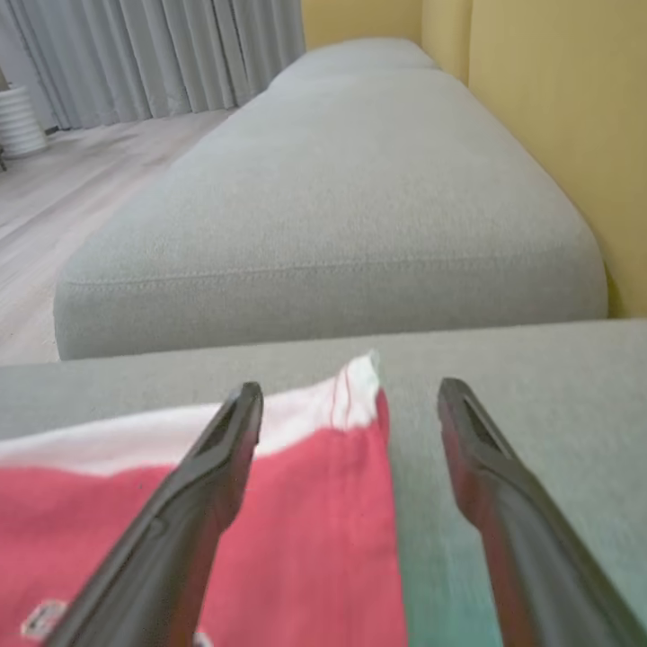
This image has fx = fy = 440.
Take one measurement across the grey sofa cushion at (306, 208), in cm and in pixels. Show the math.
Real size: about 49.2 cm
Edge pixels: (104, 225), (560, 189)
Size in pixels = sqrt((560 - 104)^2 + (225 - 189)^2) = 457 px
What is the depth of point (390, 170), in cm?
49.6
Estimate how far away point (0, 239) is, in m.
1.553
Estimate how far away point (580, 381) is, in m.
0.198
